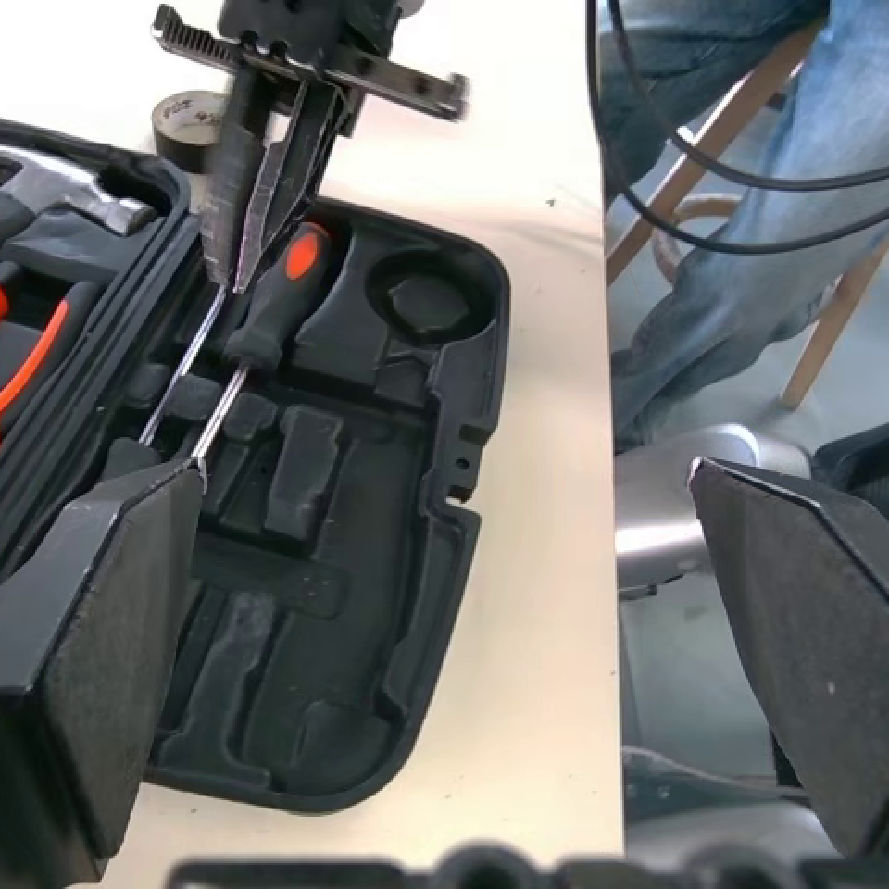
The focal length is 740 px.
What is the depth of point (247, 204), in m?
0.24
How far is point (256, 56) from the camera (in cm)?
21.1
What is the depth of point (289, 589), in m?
0.23
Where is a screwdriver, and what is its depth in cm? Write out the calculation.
Position in the image: (289, 295)
Edge pixels: (232, 334), (278, 363)
Size in the image = sqrt((278 - 232)**2 + (363 - 334)**2) = 54 px
Real size ~ 2.1 cm
Depth = focal length * real size / size in the image = 740 * 2.1 / 54 = 28.8 cm
